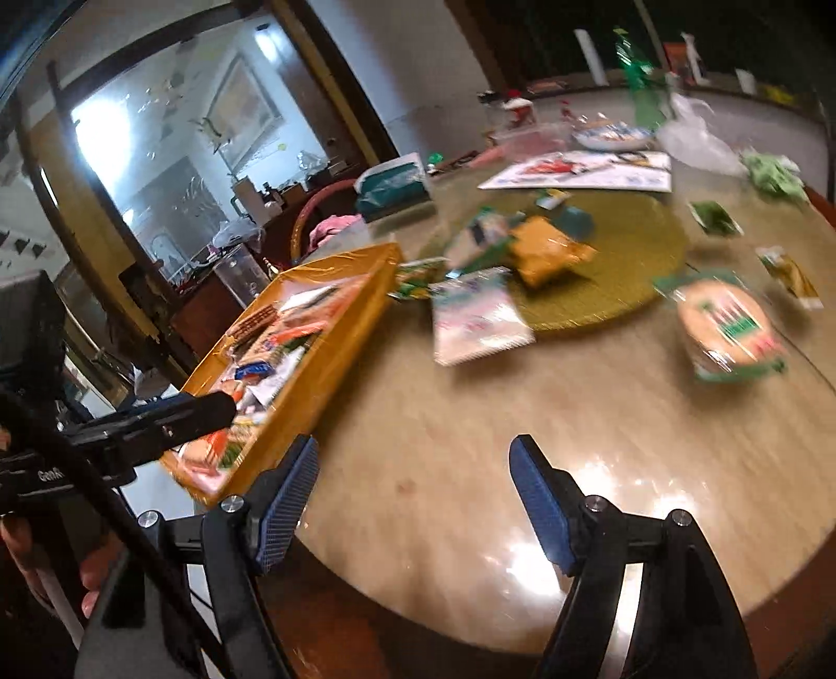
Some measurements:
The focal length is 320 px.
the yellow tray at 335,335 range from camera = 257 mm.
